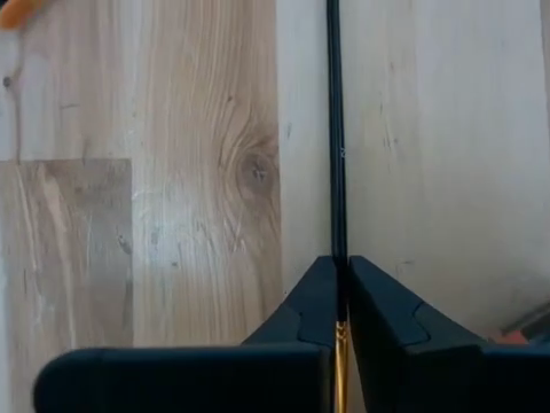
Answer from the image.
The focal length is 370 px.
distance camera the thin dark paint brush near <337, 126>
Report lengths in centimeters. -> Approximately 10.2 centimeters
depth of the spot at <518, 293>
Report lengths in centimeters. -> Approximately 9.8 centimeters
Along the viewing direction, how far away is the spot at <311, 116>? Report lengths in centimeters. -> Approximately 10.3 centimeters
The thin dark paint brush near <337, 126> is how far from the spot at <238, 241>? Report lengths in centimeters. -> Approximately 4.1 centimeters
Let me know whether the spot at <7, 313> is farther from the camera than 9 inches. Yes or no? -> No
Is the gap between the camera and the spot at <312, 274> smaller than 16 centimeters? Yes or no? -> Yes
